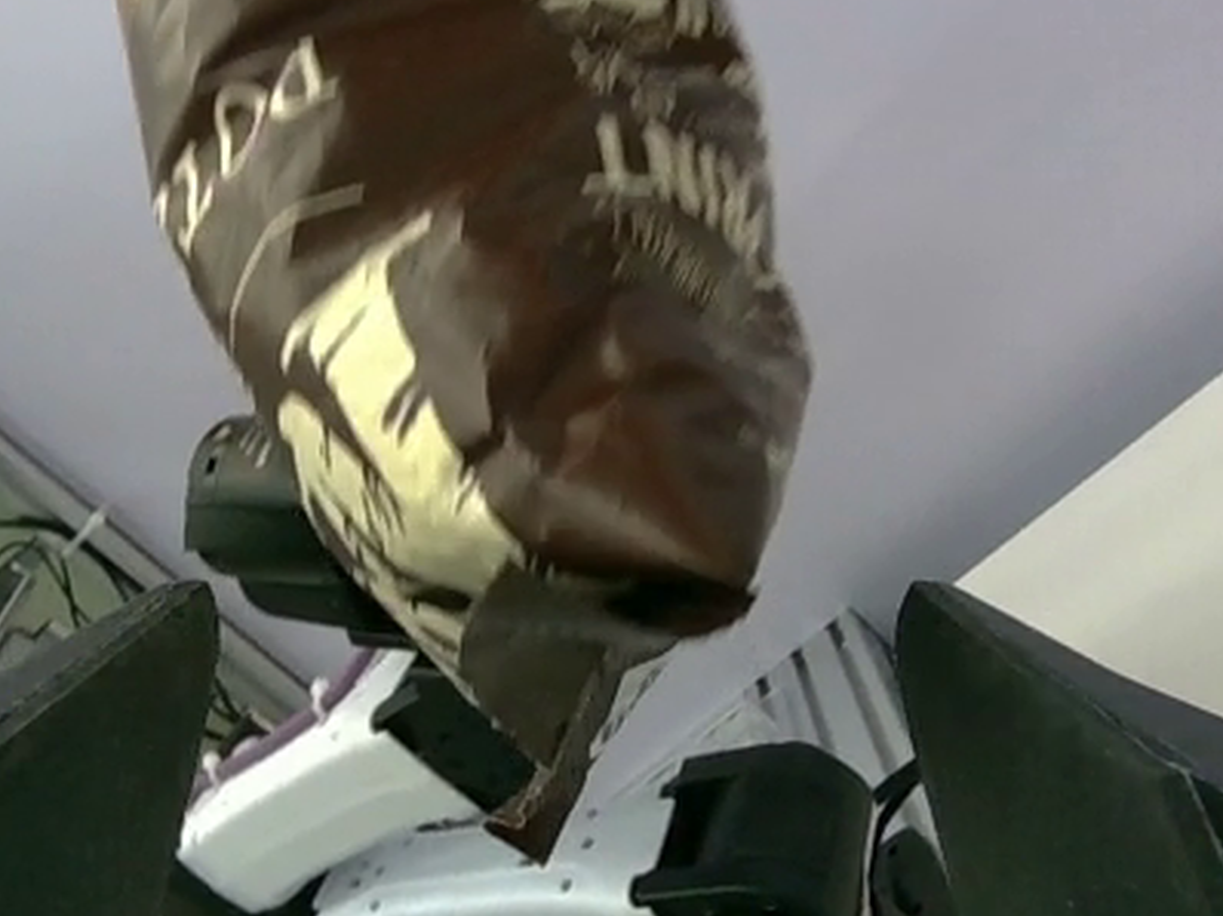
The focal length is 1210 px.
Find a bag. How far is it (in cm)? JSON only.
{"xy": [447, 102], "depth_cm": 15.8}
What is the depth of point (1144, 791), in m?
0.086
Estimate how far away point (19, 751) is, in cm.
9.8
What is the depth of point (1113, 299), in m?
0.694
